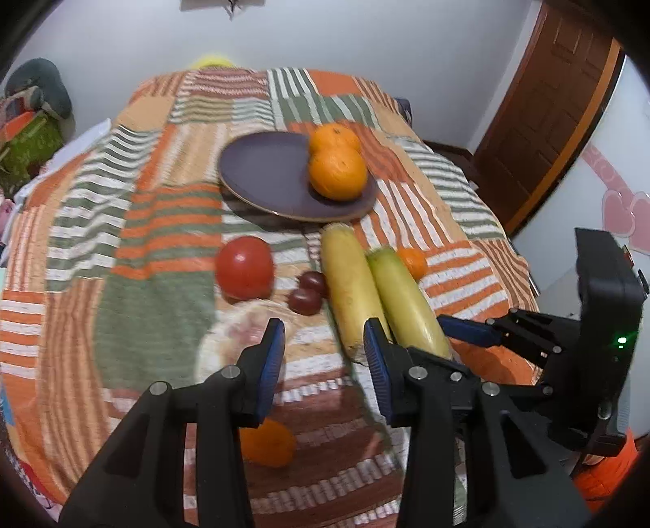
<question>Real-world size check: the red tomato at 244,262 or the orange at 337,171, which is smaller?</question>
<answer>the red tomato</answer>
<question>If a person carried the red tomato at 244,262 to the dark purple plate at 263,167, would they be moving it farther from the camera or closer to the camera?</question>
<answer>farther</answer>
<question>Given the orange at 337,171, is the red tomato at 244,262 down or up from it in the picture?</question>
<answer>down</answer>
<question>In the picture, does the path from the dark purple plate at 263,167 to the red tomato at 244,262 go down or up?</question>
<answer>down</answer>
